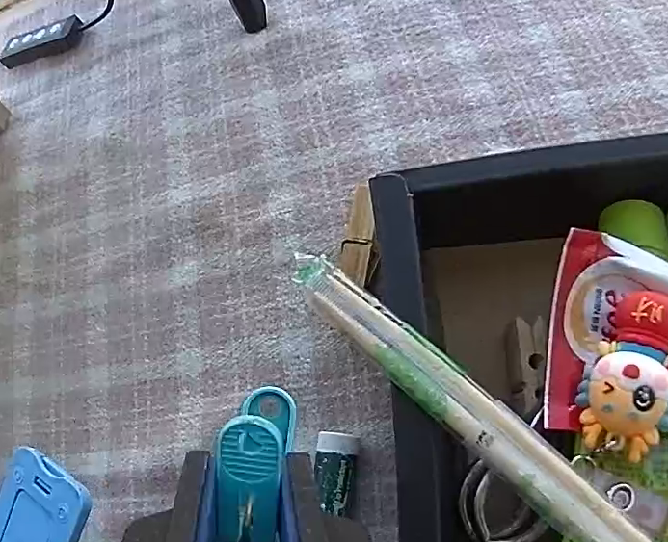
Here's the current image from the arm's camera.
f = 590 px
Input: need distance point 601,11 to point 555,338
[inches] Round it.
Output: 7
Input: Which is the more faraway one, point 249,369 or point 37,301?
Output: point 37,301
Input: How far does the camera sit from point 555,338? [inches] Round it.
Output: 7
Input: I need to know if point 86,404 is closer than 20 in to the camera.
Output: yes
